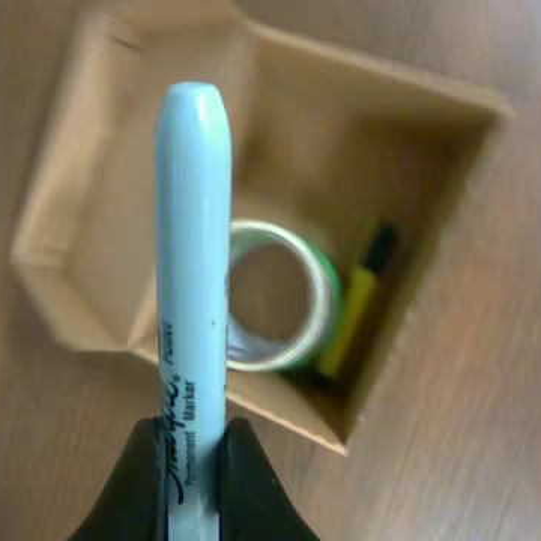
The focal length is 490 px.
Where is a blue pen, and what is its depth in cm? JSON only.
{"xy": [194, 166], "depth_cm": 6.7}
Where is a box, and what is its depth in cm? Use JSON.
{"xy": [361, 132], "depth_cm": 33.2}
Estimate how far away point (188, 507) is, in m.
0.085
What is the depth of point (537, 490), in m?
0.327
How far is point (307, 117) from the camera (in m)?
0.342
